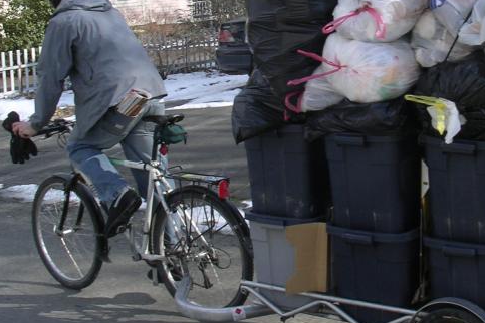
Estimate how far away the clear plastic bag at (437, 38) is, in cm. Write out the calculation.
Endpoints: (423, 12), (469, 54)
Physical size: about 27.7 cm
Size in pixels = sqrt((469 - 423)^2 + (54 - 12)^2) = 62 px
Focal length: about 800 px
Distance = focal length * physical size / size in pixels = 800 * 27.7 / 62 = 357.4 cm
